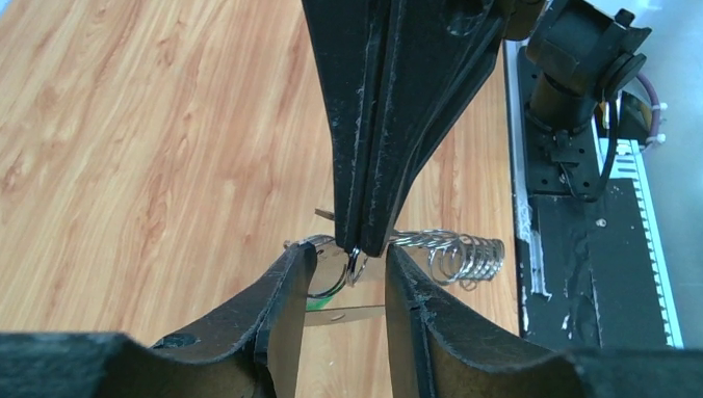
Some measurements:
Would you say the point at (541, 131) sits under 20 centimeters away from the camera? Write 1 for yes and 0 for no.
0
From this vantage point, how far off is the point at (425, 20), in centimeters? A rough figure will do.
9
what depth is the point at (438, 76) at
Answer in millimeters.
101
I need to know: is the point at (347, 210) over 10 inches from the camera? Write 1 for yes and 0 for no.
0
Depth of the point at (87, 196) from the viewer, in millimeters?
488
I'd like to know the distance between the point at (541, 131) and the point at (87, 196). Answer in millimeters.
496
